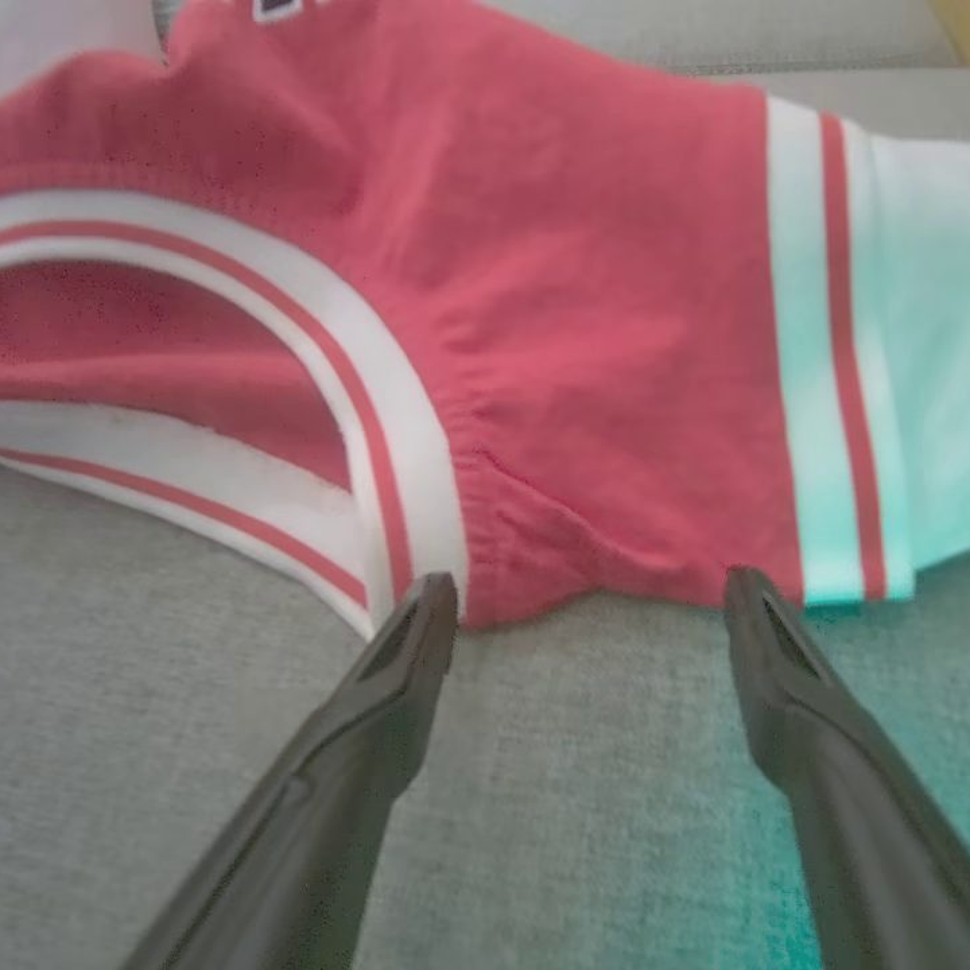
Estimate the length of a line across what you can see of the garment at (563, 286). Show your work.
True size ~ 11.1 cm
Edge pixels: (475, 624), (622, 65)
Size in the image = sqrt((622 - 475)**2 + (624 - 65)**2) = 578 px
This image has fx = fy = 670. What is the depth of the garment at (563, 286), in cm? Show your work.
Distance = focal length * true size / size in the image = 670 * 11.1 / 578 = 12.9 cm
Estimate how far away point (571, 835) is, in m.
0.105
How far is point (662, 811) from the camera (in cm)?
10.6
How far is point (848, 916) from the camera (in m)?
0.063
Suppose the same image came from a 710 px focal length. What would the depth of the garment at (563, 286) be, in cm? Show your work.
Distance = focal length * true size / size in the image = 710 * 11.1 / 578 = 13.6 cm
